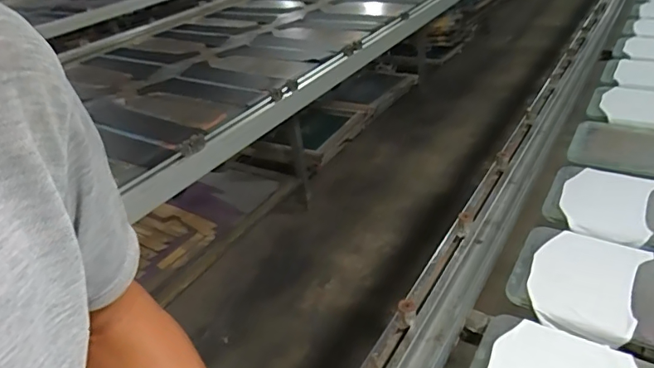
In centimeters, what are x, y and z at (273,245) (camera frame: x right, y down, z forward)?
(-22.4, 26.1, 198.9)

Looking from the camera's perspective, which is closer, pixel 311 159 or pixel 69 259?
pixel 69 259

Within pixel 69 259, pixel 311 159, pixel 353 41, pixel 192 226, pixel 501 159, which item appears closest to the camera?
pixel 69 259

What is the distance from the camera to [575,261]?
76.1cm

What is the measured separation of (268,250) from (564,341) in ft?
4.71

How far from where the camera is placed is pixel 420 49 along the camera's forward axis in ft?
8.83

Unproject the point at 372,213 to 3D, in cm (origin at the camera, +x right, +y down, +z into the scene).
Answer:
(21.6, 14.0, 222.1)

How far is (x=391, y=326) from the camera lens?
2.210 ft

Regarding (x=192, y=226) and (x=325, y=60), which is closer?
(x=325, y=60)

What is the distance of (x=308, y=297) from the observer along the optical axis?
1.76 meters

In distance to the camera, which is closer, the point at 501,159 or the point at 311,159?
the point at 501,159

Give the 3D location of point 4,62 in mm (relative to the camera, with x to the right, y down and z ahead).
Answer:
(-144, -54, 214)

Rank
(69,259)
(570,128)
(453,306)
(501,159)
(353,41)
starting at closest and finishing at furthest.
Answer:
(69,259) → (453,306) → (501,159) → (353,41) → (570,128)

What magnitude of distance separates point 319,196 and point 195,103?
0.97m

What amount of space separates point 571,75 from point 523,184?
2.025 feet

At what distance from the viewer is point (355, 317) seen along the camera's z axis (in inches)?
65.84

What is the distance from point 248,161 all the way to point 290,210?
292 mm

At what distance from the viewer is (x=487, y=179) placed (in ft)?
3.22

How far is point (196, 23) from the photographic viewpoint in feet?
6.84

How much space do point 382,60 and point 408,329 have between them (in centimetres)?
208.0

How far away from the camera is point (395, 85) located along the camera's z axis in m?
2.59

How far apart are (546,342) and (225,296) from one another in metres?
1.31

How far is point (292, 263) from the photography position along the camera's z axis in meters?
1.91
